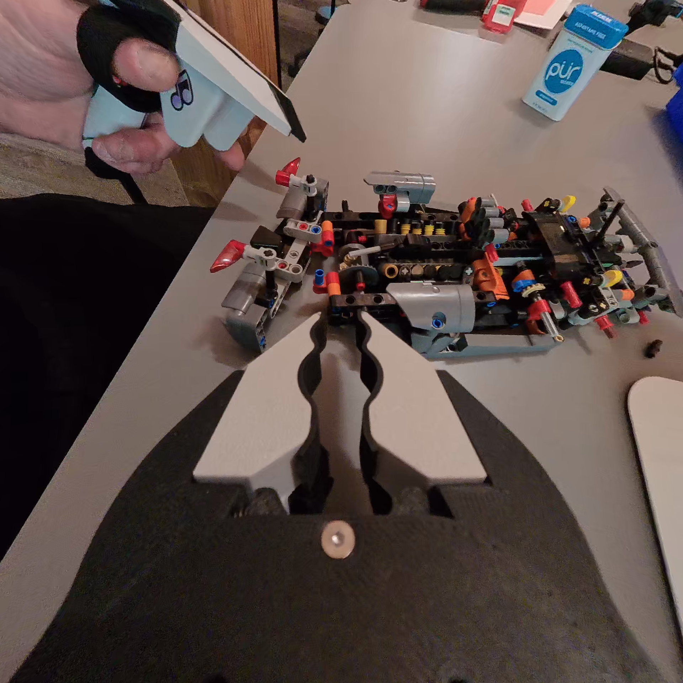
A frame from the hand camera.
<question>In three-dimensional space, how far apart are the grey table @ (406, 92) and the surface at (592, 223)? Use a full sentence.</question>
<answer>Between the grey table @ (406, 92) and the surface at (592, 223), the distance is 23.6 centimeters.</answer>
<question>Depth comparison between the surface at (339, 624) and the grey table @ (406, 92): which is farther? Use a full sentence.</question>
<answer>From the camera's viewpoint, the farther of the surface at (339, 624) and the grey table @ (406, 92) is the grey table @ (406, 92).</answer>
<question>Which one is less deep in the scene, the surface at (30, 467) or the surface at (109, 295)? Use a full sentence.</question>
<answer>Weighing the surface at (30, 467) against the surface at (109, 295) for camera distance, the nearer is the surface at (30, 467).</answer>
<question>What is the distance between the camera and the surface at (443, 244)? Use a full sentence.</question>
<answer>The range from the camera to the surface at (443, 244) is 17.8 centimeters.</answer>
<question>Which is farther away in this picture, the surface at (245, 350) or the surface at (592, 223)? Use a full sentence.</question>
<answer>Of the surface at (245, 350) and the surface at (592, 223), the more distant from the viewpoint is the surface at (592, 223).</answer>
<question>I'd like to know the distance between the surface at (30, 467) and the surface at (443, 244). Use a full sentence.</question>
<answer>Measured point to point, the surface at (30, 467) and the surface at (443, 244) are 24.9 centimeters apart.</answer>
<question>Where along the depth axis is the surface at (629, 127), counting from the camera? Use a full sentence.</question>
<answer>The estimated depth of the surface at (629, 127) from the camera is 33.3 centimeters.</answer>
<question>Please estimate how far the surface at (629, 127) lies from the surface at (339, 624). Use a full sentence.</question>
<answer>Measured point to point, the surface at (629, 127) and the surface at (339, 624) are 53.1 centimeters apart.</answer>
